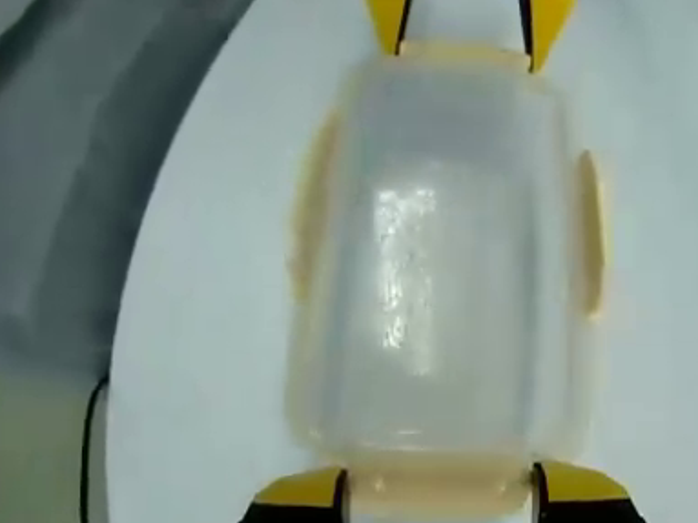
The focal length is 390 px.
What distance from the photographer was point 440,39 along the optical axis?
27.6cm

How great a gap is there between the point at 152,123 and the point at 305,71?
160 mm

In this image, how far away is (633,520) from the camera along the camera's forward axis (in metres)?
0.053

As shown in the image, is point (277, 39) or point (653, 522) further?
point (277, 39)

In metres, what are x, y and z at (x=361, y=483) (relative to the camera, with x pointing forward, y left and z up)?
(0.106, -0.001, -0.069)

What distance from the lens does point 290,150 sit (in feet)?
0.829

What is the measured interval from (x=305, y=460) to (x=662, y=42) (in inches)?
19.84

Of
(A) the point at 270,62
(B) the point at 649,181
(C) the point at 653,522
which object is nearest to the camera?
(C) the point at 653,522

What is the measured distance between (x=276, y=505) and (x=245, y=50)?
341 millimetres

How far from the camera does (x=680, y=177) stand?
0.210 metres

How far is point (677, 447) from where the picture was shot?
15.1 cm

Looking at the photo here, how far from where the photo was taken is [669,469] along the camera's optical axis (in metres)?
0.147

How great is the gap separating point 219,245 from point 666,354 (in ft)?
0.949

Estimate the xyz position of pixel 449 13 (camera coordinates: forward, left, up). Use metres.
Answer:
(0.289, -0.077, 0.227)

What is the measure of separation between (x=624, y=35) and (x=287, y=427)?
45.1 centimetres

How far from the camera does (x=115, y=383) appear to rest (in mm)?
215

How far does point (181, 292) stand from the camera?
229 millimetres

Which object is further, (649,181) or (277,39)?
(277,39)

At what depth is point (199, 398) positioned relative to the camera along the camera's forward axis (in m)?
0.206

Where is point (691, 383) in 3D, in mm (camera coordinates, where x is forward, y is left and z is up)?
(162, -212, -77)

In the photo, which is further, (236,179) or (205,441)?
(236,179)

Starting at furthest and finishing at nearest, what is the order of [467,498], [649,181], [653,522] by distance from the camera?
[649,181], [653,522], [467,498]

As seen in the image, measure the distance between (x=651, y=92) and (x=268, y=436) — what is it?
39.9 cm
